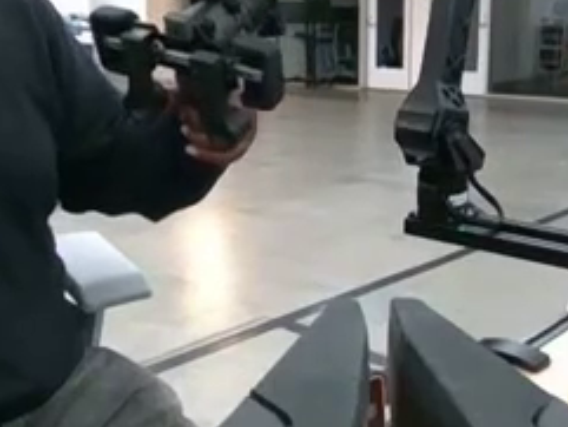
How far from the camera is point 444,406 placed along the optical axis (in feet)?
0.24

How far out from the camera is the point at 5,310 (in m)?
0.61

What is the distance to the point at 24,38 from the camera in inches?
25.35

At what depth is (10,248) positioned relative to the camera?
0.62 m

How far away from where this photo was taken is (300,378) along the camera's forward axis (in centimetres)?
7.8

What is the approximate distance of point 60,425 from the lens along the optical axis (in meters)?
0.64

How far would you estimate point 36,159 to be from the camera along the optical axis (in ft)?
2.07

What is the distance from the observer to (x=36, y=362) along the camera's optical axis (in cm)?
63.0

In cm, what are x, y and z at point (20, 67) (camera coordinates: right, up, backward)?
(-21.9, 12.2, -63.2)

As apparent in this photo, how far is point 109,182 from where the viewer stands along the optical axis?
27.82 inches
